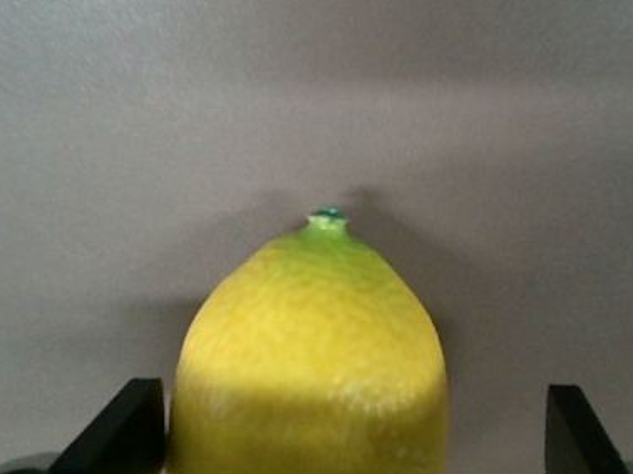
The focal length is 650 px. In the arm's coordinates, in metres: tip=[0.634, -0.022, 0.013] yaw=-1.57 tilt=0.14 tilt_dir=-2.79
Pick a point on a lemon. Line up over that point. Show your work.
Lemon: at (308, 417)
Where the gripper would land: (356, 415)
Offset right in the picture: about -0.008 m
Offset up in the picture: about 0.023 m
Picture right, in the arm's axes = (cos(yaw), sin(yaw)) = (cos(-1.57), sin(-1.57)) = (0.001, -1.000)
Picture up, in the arm's axes = (-sin(yaw), cos(yaw)) = (1.000, 0.001)
Move = offset right * picture right + offset up * picture up = -0.008 * (0.001, -1.000) + 0.023 * (1.000, 0.001) = (0.023, 0.008) m
New position = tip + move = (0.634, -0.022) + (0.023, 0.008) = (0.657, -0.014) m
Distance to move = sqrt(0.023^2 + 0.008^2) = 0.024 m
Lined up before moving (within 0.02 m)? 0.024 >= 0.02, so no
